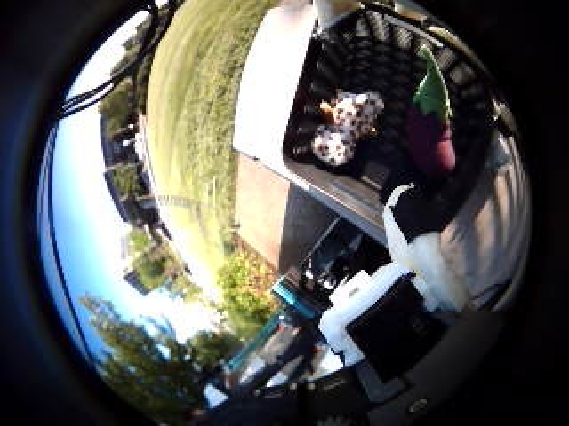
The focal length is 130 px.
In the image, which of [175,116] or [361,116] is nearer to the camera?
[361,116]

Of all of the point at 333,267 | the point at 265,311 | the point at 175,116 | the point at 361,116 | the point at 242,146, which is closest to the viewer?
the point at 361,116

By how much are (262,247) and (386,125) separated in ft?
5.96

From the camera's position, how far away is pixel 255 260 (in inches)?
80.57

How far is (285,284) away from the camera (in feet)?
1.13

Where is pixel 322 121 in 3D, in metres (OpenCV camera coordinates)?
(0.074, -0.165, 0.219)

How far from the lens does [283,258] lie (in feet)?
5.28

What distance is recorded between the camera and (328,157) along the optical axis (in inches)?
9.54

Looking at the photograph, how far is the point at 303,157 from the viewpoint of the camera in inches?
10.46

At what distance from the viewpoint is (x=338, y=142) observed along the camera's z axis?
217 mm

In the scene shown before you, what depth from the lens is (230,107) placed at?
41.63 inches

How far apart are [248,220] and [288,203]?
772 mm

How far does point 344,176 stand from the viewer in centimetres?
26.8

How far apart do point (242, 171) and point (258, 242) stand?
0.97 meters

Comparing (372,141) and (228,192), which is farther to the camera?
(228,192)

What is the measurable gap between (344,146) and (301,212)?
36.46 inches

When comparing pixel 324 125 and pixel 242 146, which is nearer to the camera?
pixel 324 125

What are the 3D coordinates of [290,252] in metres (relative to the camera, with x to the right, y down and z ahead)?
(0.083, 0.494, 1.476)

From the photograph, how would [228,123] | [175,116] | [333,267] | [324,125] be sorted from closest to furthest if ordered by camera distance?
[324,125], [333,267], [228,123], [175,116]

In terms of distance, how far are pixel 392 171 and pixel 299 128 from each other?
214mm

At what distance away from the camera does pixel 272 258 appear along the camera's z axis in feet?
5.78

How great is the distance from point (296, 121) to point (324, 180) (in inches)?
4.48

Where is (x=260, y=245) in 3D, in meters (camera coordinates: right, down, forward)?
(-0.317, 0.508, 1.817)
